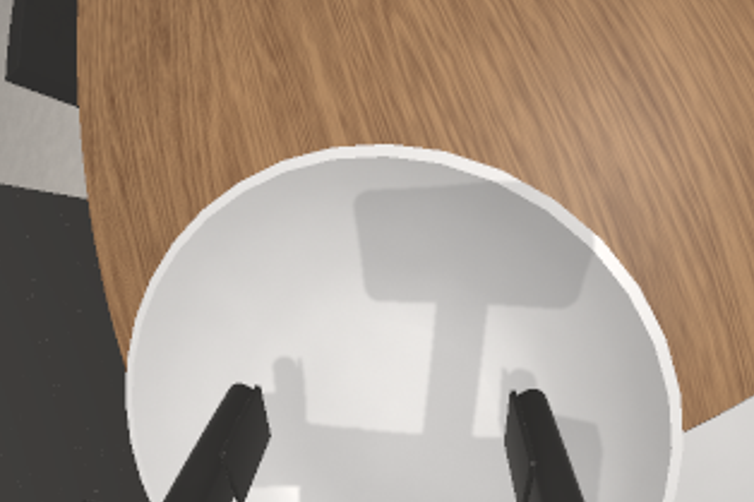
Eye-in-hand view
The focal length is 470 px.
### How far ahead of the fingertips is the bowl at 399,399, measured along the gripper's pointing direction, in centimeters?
2.4 centimeters

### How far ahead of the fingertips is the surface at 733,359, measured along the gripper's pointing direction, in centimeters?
1.4 centimeters

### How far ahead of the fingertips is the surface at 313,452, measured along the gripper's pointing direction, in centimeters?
2.1 centimeters

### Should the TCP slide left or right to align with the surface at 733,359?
right

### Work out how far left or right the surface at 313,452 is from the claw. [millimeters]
left 27 millimeters

